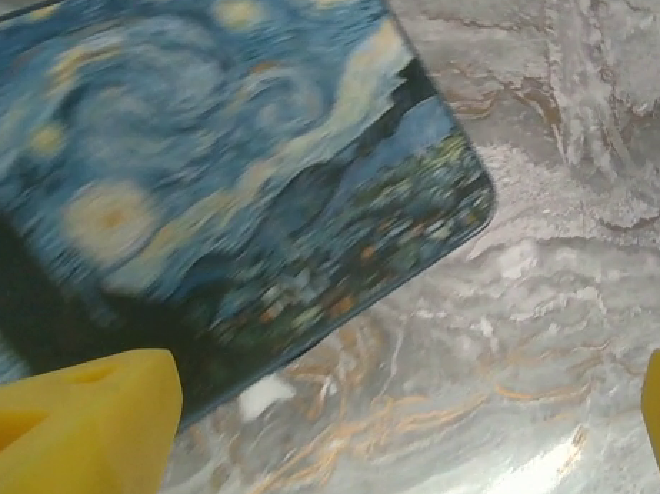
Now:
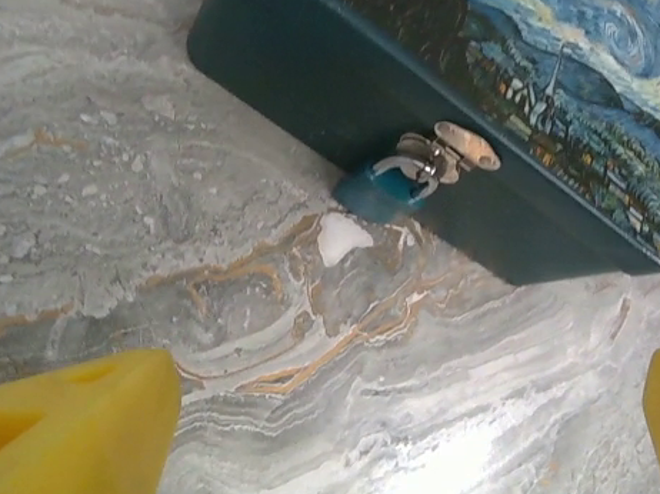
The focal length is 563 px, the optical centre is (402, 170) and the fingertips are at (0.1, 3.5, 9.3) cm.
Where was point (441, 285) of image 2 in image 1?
[363, 433]
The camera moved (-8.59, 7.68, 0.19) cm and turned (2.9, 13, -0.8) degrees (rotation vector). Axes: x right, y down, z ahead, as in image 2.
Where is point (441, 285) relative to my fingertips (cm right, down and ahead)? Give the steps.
Same point in image 1: (363, 433)
Lens distortion: small
Corrected for the turn = (363, 433) rotated by (-2.9, -13, 0.8) degrees = (223, 480)
Disparity in x = 223 - 441 = -218 px
Pixels from centre = 223 - 402 = -179 px
Depth = (focal length * move right - pixels from centre * move ahead) / disparity = (563 * (-8.59) - (-179) * 0.19) / (-218) = (-4836.17 - (-34.01)) / (-218) = -4802.16 / (-218) = 22.0 cm
Right of the camera = (x - centre x) * depth / focal length = (441 - 402) * 22.0 / 563 = 1.5 cm
Down from the camera = (y - centre y) * depth / focal length = (285 - 170) * 22.0 / 563 = 4.5 cm
Offset = (right, down, depth) - fingertips = (1.5, 4.5, 22.0) - (0.1, 3.5, 9.3) = (1.4, 1.0, 12.7) cm
If I closed now, would that point be between the fingertips? no
